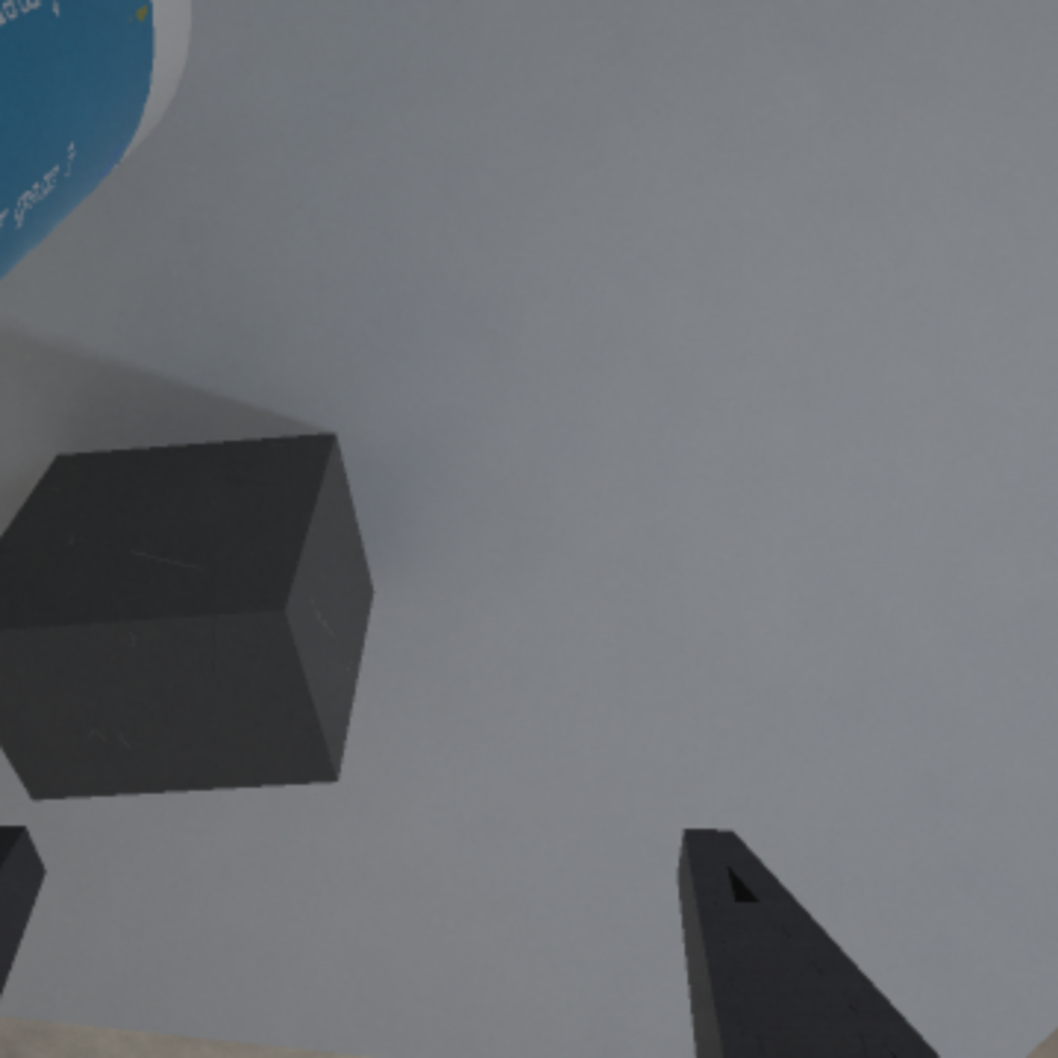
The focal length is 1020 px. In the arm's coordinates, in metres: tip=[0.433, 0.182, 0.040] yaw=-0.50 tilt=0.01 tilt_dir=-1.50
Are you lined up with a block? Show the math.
Block: at (171, 621)
Spot straight below the gripper: (418, 468)
Error right in the picture ≈ -0.026 m
Error up in the picture ≈ 0.005 m (as if seen from straight overhead; perspective puts the point's pixel below the landing spot)
Picture right, in the arm's axes = (cos(yaw), sin(yaw)) = (cos(-0.50), sin(-0.50)) = (0.878, -0.479)
Picture up, in the arm's axes = (-sin(yaw), cos(yaw)) = (0.479, 0.878)
Move = error right × picture right + error up × picture up = -0.026 × (0.878, -0.479) + 0.005 × (0.479, 0.878) = (-0.020, 0.017) m
Goal = tip + move = (0.433, 0.182) + (-0.020, 0.017) = (0.413, 0.199) m
Length of the move = √((-0.020)² + 0.017²) = 0.026 m
Lined up (within 0.02 m)? 0.026 ≥ 0.02, so no
